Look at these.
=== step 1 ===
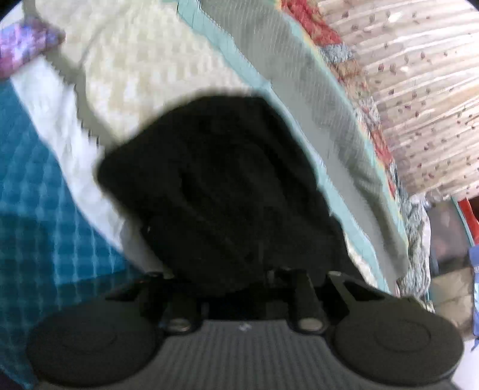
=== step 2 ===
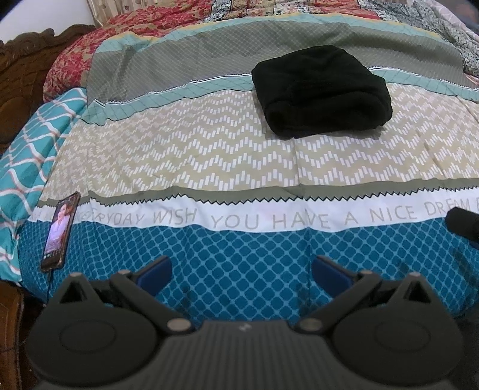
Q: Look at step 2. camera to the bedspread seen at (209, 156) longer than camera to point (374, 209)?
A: yes
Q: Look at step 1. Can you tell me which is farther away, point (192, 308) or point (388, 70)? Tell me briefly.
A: The more distant is point (388, 70).
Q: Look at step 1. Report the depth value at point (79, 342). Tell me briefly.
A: 4.4cm.
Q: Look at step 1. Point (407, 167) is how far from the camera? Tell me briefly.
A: Roughly 126.5cm.
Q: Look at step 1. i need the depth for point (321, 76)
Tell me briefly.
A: Maybe 50.3cm.
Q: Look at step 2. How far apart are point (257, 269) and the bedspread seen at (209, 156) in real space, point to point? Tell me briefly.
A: Roughly 15.3cm.
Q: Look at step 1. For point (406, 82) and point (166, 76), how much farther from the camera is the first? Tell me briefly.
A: Depth difference is 69.3cm.
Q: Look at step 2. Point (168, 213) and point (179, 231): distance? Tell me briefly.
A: It comes to 2.9cm.
